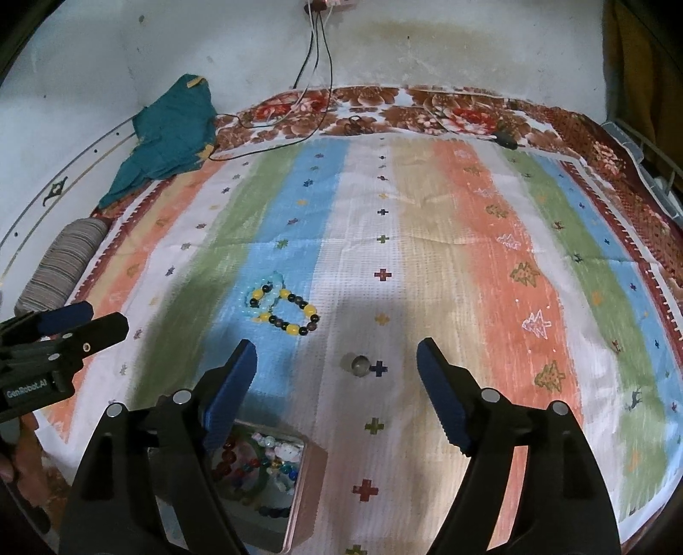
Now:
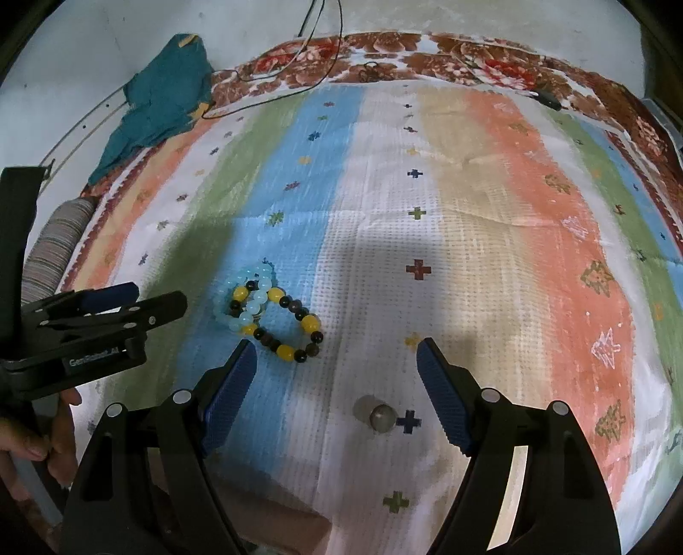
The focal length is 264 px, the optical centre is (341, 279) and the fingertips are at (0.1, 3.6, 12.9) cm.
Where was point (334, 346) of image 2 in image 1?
[326, 324]
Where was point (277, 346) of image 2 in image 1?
[286, 326]
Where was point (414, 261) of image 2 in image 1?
[380, 270]
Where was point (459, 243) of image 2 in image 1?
[412, 257]
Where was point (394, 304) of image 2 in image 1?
[367, 297]
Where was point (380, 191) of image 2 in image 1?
[358, 225]
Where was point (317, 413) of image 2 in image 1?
[315, 368]
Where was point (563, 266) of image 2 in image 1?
[495, 268]
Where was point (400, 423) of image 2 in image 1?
[373, 370]
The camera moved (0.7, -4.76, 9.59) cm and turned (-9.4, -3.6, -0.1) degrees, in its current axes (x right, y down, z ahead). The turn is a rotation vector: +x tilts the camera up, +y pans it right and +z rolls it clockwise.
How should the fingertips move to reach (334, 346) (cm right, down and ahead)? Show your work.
Same point in image 1: (326, 324)
Lens distortion: small
Without the rotation = (326, 324) rotated by (9.4, 3.6, 0.1) degrees = (343, 280)
Shift in y = 280 - 346 = -66 px
Pixels from centre = 280 - 279 = 1 px
Depth = (focal length × move down - pixels from centre × move ahead) / shift = (264 × (-4.76) - 1 × 9.59) / (-66) = (-1256.64 - 9.59) / (-66) = -1266.23 / (-66) = 19.2 cm
Right of the camera = (x - centre x) × depth / focal length = (334 - 341) × 19.2 / 264 = -0.5 cm
Down from the camera = (y - centre y) × depth / focal length = (346 - 279) × 19.2 / 264 = 4.9 cm
From the fingertips = (right, down, depth) - fingertips = (-0.5, 4.9, 19.2) - (0.1, 3.6, 12.9) = (-0.6, 1.3, 6.3) cm
Between the fingers? no
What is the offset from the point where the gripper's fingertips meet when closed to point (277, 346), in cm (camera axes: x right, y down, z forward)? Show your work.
Same point in image 1: (286, 326)
Lens distortion: small
Without the rotation = (286, 326) rotated by (9.4, 3.6, 0.1) degrees = (304, 282)
Shift in y = 282 - 346 = -64 px
Pixels from centre = 282 - 279 = 3 px
Depth = (focal length × move down - pixels from centre × move ahead) / shift = (264 × (-4.76) - 3 × 9.59) / (-64) = (-1256.64 - 28.77) / (-64) = -1285.41 / (-64) = 20.1 cm
Right of the camera ≈ -5.1 cm
Down from the camera ≈ 5.4 cm
From the fingertips = (right, down, depth) - fingertips = (-5.1, 5.4, 20.1) - (0.1, 3.6, 12.9) = (-5.2, 1.8, 7.2) cm
Between the fingers? no
